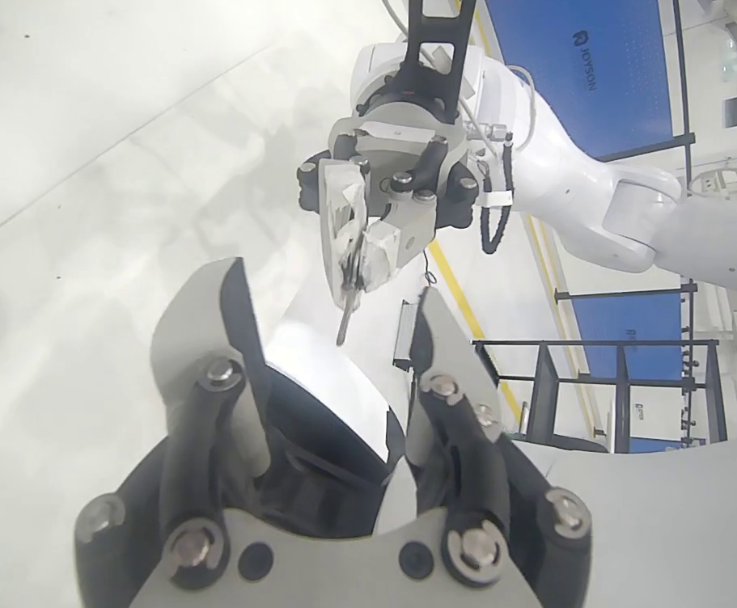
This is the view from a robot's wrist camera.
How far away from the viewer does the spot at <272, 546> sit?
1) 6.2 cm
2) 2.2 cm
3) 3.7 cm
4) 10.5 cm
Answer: 1)
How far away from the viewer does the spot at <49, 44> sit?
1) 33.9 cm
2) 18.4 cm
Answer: 2)
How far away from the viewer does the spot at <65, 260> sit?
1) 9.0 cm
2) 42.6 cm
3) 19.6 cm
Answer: 3)
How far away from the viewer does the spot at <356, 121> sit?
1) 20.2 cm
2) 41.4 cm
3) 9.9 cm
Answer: 1)
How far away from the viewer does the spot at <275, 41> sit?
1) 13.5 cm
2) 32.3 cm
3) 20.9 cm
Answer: 2)
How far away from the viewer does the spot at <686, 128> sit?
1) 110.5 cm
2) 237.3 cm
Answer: 2)
